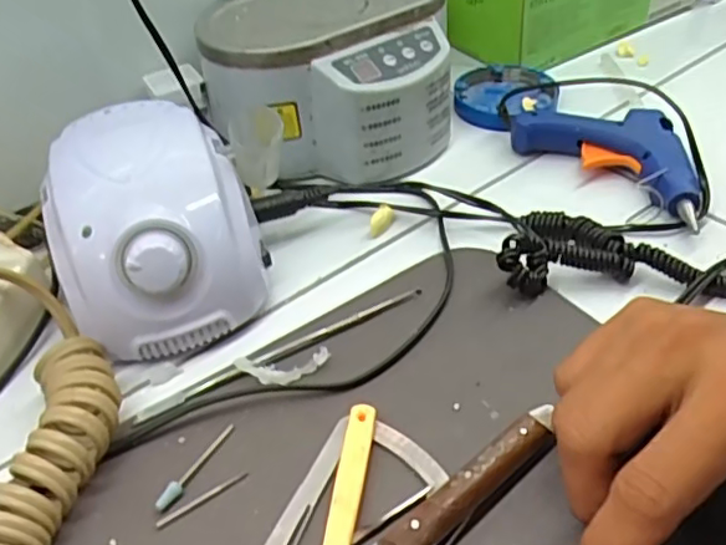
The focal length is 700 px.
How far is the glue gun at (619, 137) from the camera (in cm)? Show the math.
Opposite edges: (512, 118), (701, 201)
Real size ≈ 13.4 cm
Apparent size = √((701 - 512)² + (201 - 118)²) = 206 px
Depth = focal length × real size / apparent size = 700 × 13.4 / 206 = 45.5 cm
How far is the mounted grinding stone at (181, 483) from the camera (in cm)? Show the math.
Opposite edges: (229, 424), (159, 513)
Real size ≈ 5.1 cm
Apparent size = √((229 - 159)² + (513 - 424)²) = 113 px
Depth = focal length × real size / apparent size = 700 × 5.1 / 113 = 31.6 cm
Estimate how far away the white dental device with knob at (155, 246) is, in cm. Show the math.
Opposite edges: (107, 107), (193, 349)
Real size ≈ 14.2 cm
Apparent size = √((193 - 107)² + (349 - 107)²) = 257 px
Depth = focal length × real size / apparent size = 700 × 14.2 / 257 = 38.7 cm
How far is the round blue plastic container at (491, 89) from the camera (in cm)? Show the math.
Opposite edges: (453, 98), (558, 98)
Real size ≈ 8.0 cm
Apparent size = 558 - 453 = 105 px
Depth = focal length × real size / apparent size = 700 × 8.0 / 105 = 53.3 cm
